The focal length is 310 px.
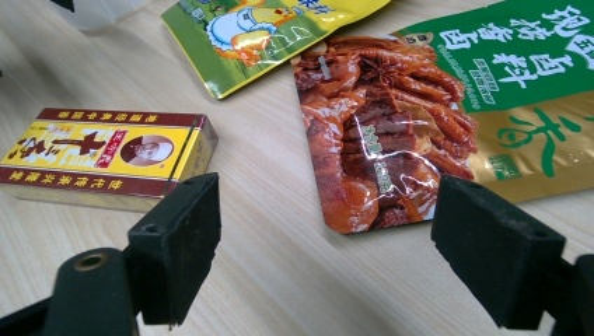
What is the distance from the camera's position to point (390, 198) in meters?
0.159

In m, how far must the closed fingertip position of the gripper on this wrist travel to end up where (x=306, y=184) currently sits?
0.065

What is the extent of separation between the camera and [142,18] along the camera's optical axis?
0.302m

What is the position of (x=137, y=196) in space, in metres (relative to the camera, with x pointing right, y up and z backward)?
(-0.083, -0.015, -0.158)

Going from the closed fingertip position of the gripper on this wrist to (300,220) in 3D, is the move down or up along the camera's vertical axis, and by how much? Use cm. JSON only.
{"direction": "down", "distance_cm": 2.2}

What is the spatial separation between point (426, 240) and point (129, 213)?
0.167 m

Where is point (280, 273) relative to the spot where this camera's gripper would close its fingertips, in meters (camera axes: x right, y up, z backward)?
(-0.017, -0.046, -0.038)

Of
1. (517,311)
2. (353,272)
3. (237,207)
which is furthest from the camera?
(237,207)

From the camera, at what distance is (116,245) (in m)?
0.170

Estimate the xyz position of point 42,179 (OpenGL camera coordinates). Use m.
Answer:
(-0.143, -0.007, -0.170)

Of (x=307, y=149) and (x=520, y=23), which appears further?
(x=520, y=23)

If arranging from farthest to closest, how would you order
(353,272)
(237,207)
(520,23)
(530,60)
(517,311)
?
(520,23)
(530,60)
(237,207)
(353,272)
(517,311)

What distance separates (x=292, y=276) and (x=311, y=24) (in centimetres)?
18.6

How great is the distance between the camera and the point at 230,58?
0.222m

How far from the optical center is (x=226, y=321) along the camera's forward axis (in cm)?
14.2

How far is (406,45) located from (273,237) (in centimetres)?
16.3

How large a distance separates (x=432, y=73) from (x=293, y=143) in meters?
0.102

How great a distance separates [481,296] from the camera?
0.252ft

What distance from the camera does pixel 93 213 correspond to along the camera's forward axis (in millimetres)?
184

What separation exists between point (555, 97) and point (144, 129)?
0.249 meters

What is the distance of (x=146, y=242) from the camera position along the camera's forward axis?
62 mm

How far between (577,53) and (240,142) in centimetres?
22.9

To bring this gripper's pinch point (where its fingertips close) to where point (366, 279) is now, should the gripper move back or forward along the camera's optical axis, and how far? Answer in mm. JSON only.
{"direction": "forward", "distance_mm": 32}

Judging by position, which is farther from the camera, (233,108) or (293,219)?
(233,108)

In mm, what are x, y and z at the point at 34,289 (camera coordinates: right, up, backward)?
(-141, -65, -162)

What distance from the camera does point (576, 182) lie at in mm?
154

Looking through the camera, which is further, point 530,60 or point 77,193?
point 530,60
